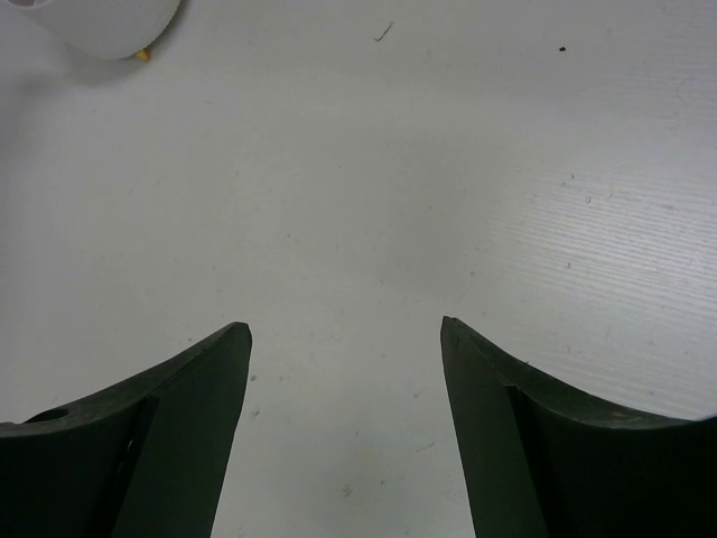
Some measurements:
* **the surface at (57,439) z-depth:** 56 mm
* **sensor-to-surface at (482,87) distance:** 319 mm
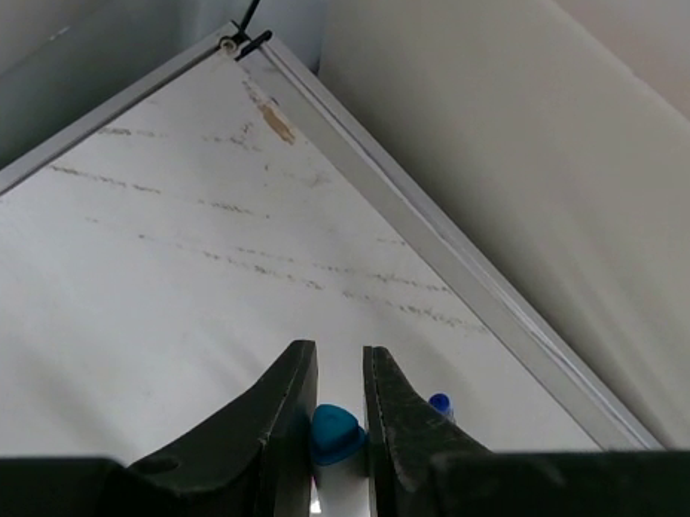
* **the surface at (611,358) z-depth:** 406 mm
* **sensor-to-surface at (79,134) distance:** 362 mm
